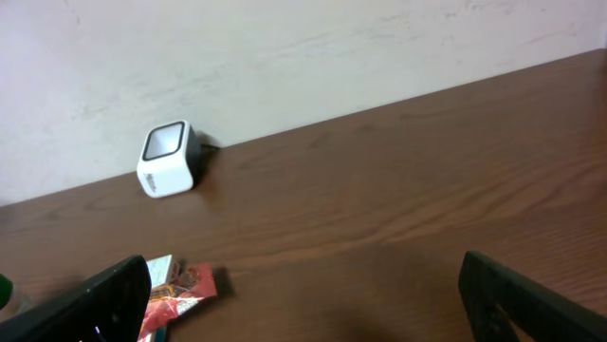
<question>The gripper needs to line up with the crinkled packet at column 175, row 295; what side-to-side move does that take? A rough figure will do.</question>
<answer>Left 0.12 metres</answer>
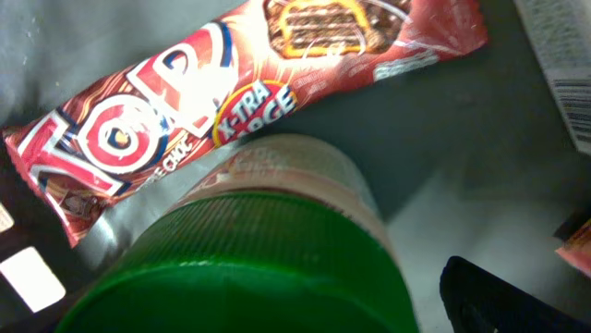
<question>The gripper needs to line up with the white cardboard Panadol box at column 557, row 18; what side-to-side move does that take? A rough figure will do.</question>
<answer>Right 0.08 metres</answer>
